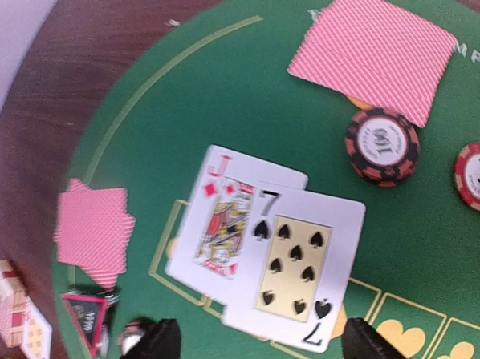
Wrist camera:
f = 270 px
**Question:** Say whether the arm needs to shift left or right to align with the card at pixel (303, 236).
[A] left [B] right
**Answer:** B

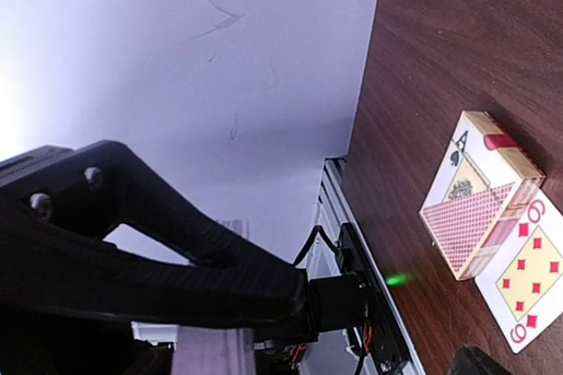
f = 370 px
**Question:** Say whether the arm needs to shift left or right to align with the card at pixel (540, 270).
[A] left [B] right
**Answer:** B

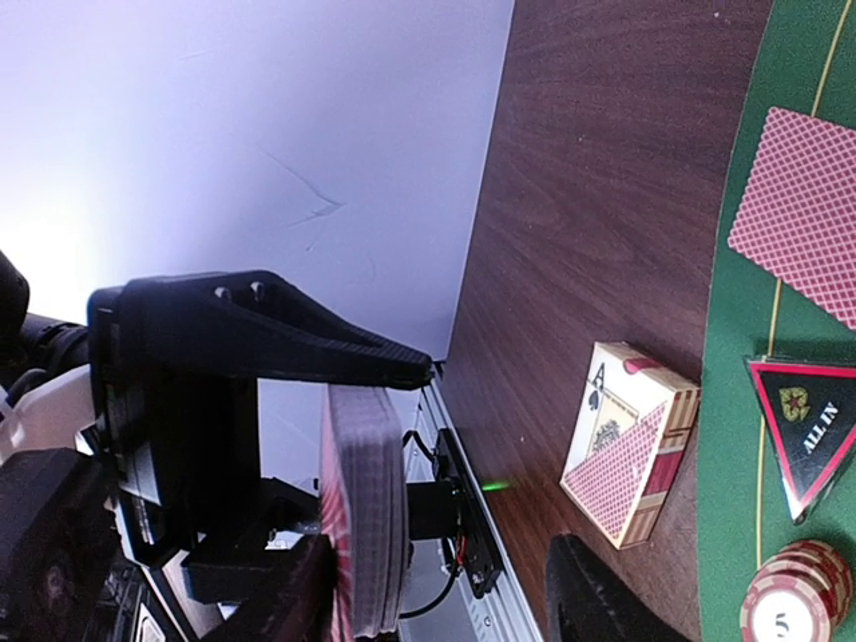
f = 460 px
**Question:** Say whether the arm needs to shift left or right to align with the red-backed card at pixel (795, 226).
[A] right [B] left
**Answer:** A

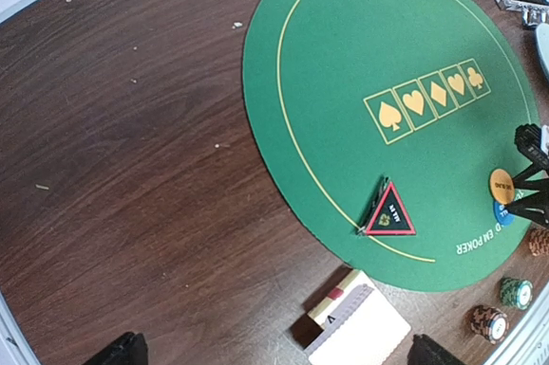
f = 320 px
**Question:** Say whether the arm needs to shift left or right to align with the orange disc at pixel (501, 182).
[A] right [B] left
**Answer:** A

